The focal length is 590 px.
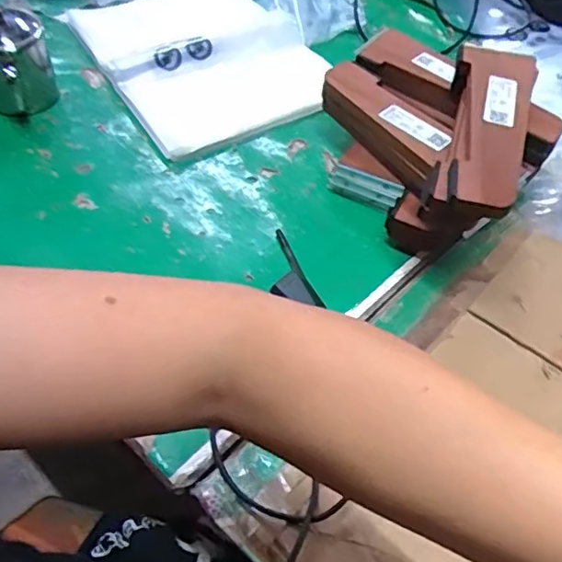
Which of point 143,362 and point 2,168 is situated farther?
point 2,168

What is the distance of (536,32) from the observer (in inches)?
36.19

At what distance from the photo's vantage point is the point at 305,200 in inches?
26.46

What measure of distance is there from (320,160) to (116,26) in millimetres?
423

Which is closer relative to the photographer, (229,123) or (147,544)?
(147,544)

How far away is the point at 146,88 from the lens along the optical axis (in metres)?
0.771

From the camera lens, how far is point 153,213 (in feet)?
2.100

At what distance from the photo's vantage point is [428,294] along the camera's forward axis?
0.597m

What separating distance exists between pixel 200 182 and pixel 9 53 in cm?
24.9

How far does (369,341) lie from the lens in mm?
252

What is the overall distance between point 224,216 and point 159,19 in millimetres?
425

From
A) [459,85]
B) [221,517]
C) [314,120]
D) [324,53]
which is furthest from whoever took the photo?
[324,53]

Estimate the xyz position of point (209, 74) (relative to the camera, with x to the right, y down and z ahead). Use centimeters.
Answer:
(-9.6, -27.8, 79.9)

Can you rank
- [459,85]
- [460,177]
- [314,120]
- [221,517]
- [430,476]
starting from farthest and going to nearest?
[314,120]
[459,85]
[460,177]
[221,517]
[430,476]

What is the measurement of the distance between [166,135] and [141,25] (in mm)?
177

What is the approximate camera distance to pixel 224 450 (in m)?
0.492

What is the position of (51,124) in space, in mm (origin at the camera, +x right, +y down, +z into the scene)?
(-279, -190, 724)

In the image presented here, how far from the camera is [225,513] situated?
0.452 meters

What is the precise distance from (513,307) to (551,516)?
0.392m

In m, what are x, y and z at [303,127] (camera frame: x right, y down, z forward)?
(0.028, -0.195, 0.753)

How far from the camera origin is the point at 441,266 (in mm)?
620

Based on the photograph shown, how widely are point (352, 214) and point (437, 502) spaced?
0.464 metres

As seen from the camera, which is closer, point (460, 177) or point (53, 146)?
point (460, 177)
